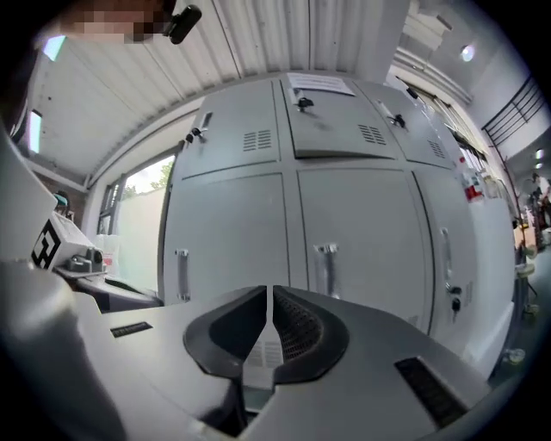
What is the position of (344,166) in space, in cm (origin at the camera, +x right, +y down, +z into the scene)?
(15.0, -11.5, 23.8)

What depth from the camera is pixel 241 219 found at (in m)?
0.245

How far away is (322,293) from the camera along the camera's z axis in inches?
7.64

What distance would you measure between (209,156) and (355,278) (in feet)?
1.373

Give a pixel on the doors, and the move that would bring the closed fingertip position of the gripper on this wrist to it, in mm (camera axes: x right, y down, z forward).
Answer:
(362, 242), offset (165, -17, 96)

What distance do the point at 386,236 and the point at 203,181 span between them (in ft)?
1.334

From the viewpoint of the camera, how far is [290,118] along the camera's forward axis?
0.876 ft

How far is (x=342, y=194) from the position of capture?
8.92 inches

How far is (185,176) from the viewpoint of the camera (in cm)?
29.5

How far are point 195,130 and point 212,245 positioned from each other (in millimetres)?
328

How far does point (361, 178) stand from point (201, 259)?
1.197 feet

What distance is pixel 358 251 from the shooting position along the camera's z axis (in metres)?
0.200

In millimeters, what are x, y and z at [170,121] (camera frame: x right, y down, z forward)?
(-1234, -1216, 1074)

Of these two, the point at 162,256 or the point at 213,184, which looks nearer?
the point at 213,184

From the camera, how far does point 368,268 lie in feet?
0.625

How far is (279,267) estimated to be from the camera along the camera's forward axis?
0.215 meters

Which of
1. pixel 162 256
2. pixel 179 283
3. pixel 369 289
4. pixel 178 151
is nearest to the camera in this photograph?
pixel 369 289

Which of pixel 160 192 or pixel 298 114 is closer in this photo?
pixel 298 114
